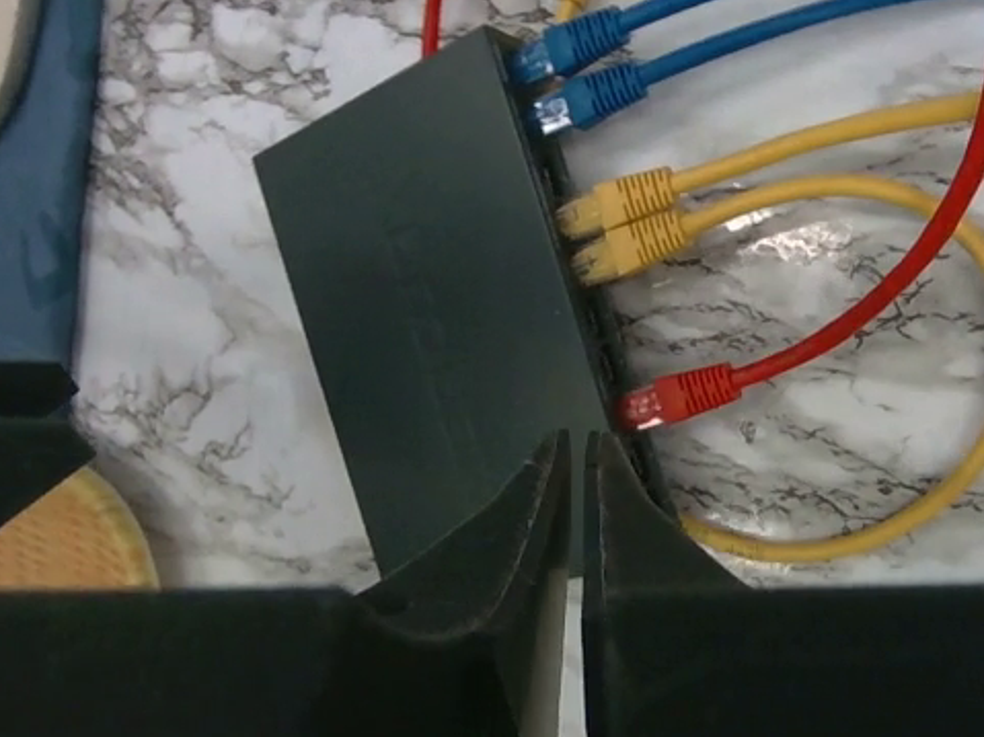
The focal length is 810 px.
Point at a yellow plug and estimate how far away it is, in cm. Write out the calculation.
Position in the image: (644, 194)
Opposite edges: (559, 222), (670, 185)
Span in the image = √((670 - 559)² + (222 - 185)²) = 117 px
Real span ≈ 3.3 cm
Distance = focal length × real span / span in the image = 810 × 3.3 / 117 = 22.8 cm
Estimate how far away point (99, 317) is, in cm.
34.9
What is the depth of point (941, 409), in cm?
21.9
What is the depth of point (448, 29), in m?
0.274
